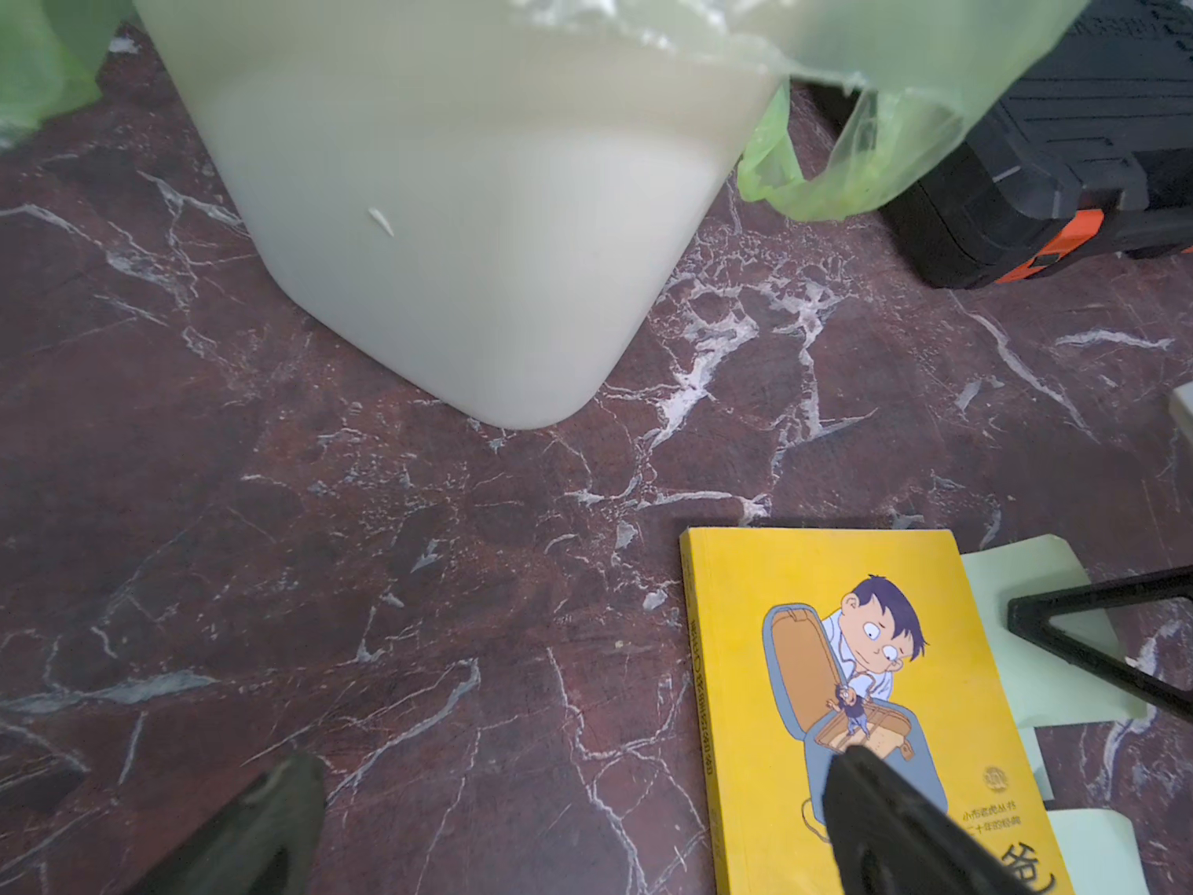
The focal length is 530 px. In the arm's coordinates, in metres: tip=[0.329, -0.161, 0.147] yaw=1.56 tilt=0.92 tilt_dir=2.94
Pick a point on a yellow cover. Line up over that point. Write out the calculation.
Yellow cover: pixel (803, 650)
Going straight down, the gripper lands at: (491, 744)
Offset right in the picture ≈ 0.138 m
Offset up in the picture ≈ 0.036 m
Picture right, in the arm's axes = (cos(yaw), sin(yaw)) = (cos(1.56), sin(1.56)) = (0.011, 1.000)
Picture up, in the arm's axes = (-sin(yaw), cos(yaw)) = (-1.000, 0.011)
Move = offset right × picture right + offset up × picture up = 0.138 × (0.011, 1.000) + 0.036 × (-1.000, 0.011) = (-0.034, 0.138) m
New position = tip + move = (0.329, -0.161) + (-0.034, 0.138) = (0.295, -0.023) m
Length of the move = √((-0.034)² + 0.138²) = 0.142 m
Lined up before moving (within 0.02 m)? 0.142 ≥ 0.02, so no
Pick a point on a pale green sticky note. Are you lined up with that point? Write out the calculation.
Pale green sticky note: pixel (1096, 833)
Going straight down, the gripper lands at: (491, 744)
Offset right in the picture ≈ 0.279 m
Offset up in the picture ≈ -0.036 m
Picture right, in the arm's axes = (cos(yaw), sin(yaw)) = (cos(1.56), sin(1.56)) = (0.011, 1.000)
Picture up, in the arm's axes = (-sin(yaw), cos(yaw)) = (-1.000, 0.011)
Move = offset right × picture right + offset up × picture up = 0.279 × (0.011, 1.000) + (-0.036) × (-1.000, 0.011) = (0.039, 0.279) m
New position = tip + move = (0.329, -0.161) + (0.039, 0.279) = (0.368, 0.118) m
Length of the move = √(0.039² + 0.279²) = 0.282 m
Lined up (within 0.02 m)? 0.282 ≥ 0.02, so no
